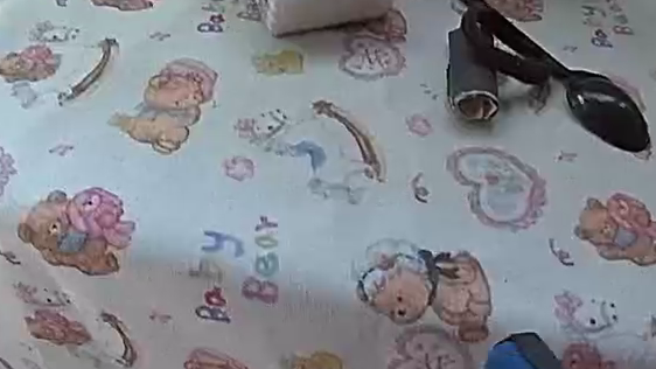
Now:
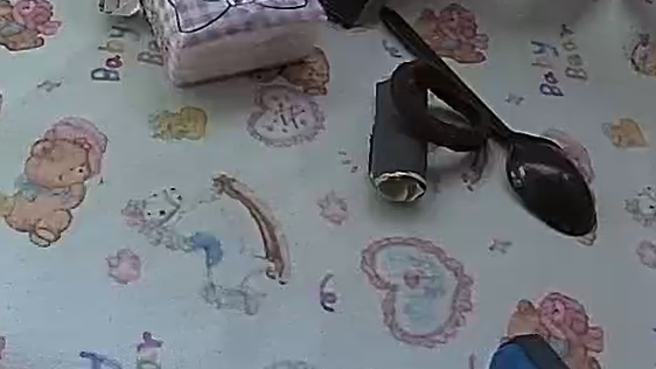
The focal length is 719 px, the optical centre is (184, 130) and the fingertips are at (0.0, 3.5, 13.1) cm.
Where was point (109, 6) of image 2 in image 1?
out of view
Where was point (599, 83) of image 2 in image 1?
[643, 37]
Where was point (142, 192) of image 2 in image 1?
[251, 112]
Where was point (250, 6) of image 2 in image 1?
out of view
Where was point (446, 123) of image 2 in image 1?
[512, 56]
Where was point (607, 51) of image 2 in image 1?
[649, 10]
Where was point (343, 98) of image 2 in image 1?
[420, 45]
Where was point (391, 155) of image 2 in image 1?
[466, 81]
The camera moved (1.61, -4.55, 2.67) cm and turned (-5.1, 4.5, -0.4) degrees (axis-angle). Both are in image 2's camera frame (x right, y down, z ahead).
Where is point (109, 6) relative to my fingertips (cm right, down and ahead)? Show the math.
Same point in image 1: out of view, so can't triangulate
Depth by eye ~ 26.5 cm
Right of the camera = (x - centre x) * depth / focal length = (109 - 184) * 26.5 / 719 = -2.8 cm
Down from the camera = (y - centre y) * depth / focal length = (6 - 130) * 26.5 / 719 = -4.6 cm
Offset = (right, down, depth) - fingertips = (-2.8, -4.6, 26.5) - (0.0, 3.5, 13.1) = (-2.8, -8.1, 13.4) cm
Between the fingers? no
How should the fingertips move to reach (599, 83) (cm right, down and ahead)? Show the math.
Same point in image 1: (643, 37)
Lens distortion: too large to triangulate
Depth by eye ~ 25.5 cm
Right of the camera ~ 16.7 cm
Down from the camera ~ -1.9 cm
Offset = (right, down, depth) - fingertips = (16.7, -1.9, 25.5) - (0.0, 3.5, 13.1) = (16.7, -5.4, 12.4) cm
Between the fingers? no
